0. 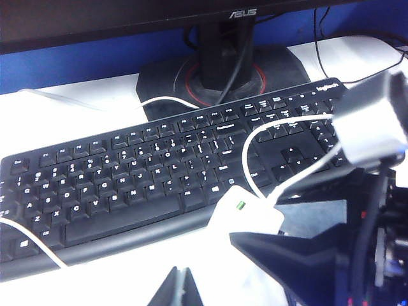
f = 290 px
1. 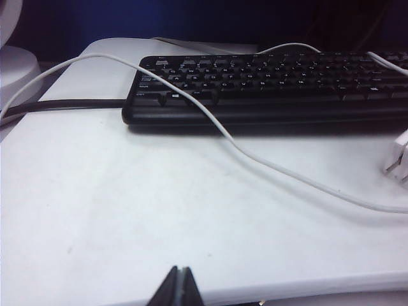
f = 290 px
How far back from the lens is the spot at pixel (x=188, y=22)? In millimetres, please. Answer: 505 millimeters
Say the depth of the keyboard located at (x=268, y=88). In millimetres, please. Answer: 264 millimeters
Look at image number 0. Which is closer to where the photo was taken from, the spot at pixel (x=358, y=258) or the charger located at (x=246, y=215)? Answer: the spot at pixel (x=358, y=258)
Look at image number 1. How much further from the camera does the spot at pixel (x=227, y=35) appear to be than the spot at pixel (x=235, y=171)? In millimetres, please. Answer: 288 millimeters
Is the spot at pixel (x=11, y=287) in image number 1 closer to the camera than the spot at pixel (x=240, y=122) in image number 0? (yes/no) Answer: yes
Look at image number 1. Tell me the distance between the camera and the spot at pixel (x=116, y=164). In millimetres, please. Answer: 230 millimeters
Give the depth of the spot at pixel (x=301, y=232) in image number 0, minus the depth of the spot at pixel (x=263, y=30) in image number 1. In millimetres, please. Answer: -301 millimeters
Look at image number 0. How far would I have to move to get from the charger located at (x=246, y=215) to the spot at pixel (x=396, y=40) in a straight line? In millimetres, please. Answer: 525 millimeters
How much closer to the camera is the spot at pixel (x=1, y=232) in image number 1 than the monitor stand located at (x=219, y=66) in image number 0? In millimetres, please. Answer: 228 millimeters
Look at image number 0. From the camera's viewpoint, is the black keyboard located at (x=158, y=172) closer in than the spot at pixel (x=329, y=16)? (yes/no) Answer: yes
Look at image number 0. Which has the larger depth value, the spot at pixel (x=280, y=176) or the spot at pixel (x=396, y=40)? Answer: the spot at pixel (x=396, y=40)
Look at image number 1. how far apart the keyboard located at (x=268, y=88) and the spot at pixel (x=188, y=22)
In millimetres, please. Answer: 308 millimeters
